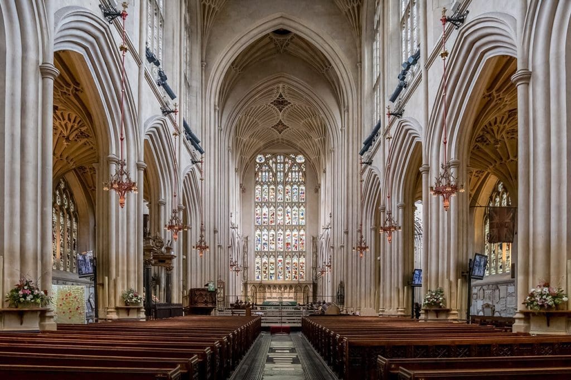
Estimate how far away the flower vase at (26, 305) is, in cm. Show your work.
Edge pixels: (16, 306), (38, 306)
Physical size ≈ 33.3 cm
Size in the image = 38 - 16 = 22 px
Focal length ≈ 610 px
Depth = focal length · physical size / size in the image = 610 · 33.3 / 22 = 923.3 cm
